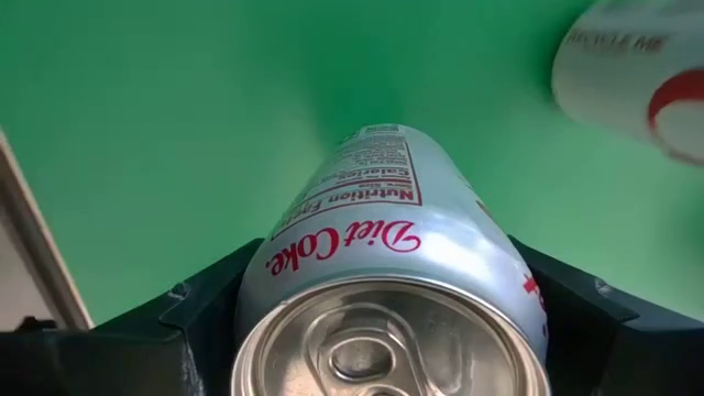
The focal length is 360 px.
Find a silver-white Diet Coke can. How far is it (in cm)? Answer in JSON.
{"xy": [389, 306], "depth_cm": 7.6}
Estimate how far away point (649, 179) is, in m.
0.238
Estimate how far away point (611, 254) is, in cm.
26.7
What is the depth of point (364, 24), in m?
0.178
